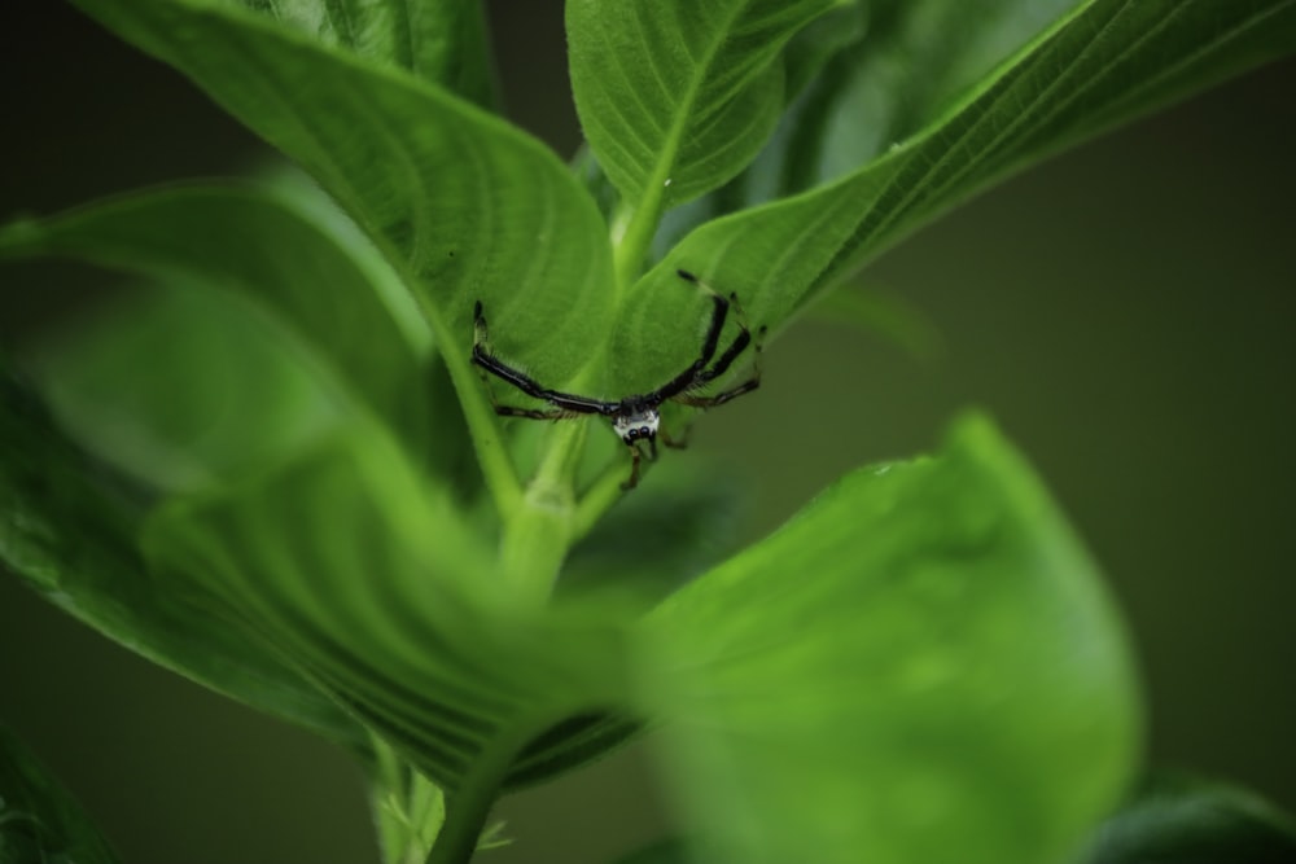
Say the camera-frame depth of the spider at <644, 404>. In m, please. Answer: 0.173
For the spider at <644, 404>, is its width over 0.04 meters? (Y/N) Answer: N
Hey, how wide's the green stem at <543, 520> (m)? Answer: 0.005
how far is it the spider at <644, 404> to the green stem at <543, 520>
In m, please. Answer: 0.014
